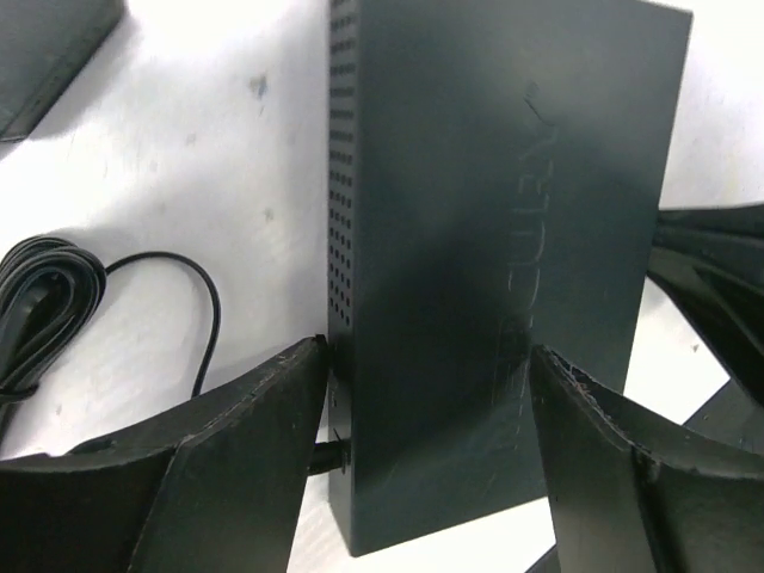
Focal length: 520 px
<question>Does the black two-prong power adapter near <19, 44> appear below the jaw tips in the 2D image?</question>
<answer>No.</answer>
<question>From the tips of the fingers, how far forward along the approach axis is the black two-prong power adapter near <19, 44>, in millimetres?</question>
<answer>Around 20 mm.</answer>
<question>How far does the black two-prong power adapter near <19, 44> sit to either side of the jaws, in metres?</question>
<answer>Left by 0.079 m.</answer>
